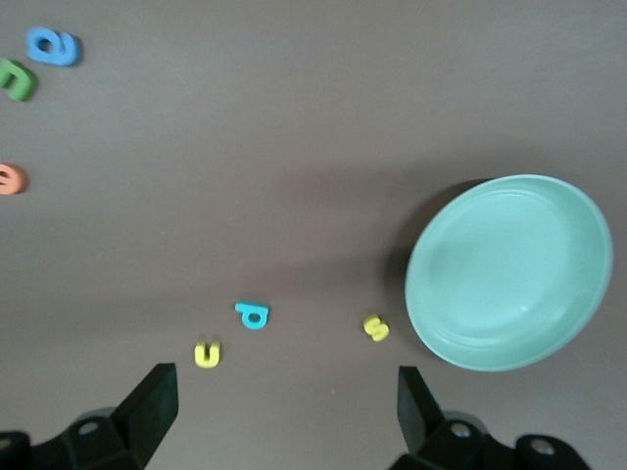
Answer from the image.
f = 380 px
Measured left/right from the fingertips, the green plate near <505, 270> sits 7.7 inches to the right.
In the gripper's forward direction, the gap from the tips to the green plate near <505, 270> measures 7.9 inches.
